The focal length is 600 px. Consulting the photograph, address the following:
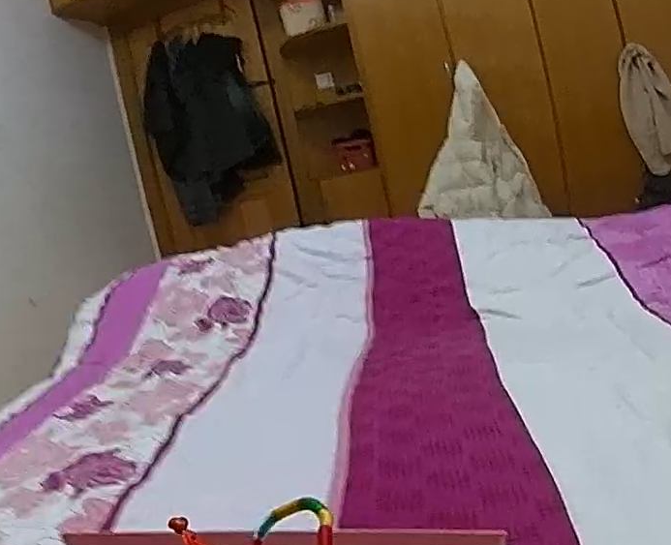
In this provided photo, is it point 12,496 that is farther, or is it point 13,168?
point 13,168

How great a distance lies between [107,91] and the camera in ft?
10.283

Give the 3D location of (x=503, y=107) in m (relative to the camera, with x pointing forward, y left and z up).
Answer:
(2.450, -0.711, 0.742)

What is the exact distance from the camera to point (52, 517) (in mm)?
484

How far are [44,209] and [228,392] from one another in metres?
2.082

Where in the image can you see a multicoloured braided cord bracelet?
(295, 517)

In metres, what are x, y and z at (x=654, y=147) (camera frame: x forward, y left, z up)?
(2.291, -1.355, 0.621)

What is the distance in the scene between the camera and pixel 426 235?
4.003 feet

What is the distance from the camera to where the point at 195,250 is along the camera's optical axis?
3350 mm

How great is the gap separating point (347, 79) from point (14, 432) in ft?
8.457

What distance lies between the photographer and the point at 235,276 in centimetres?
122.8

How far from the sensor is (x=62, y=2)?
8.782ft

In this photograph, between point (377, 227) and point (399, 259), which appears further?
point (377, 227)

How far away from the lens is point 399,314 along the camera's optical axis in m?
1.011

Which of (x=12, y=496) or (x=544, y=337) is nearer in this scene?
(x=12, y=496)

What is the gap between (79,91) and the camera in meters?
2.860

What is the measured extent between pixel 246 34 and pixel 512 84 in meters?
1.454

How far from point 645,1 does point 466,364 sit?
240.3 cm
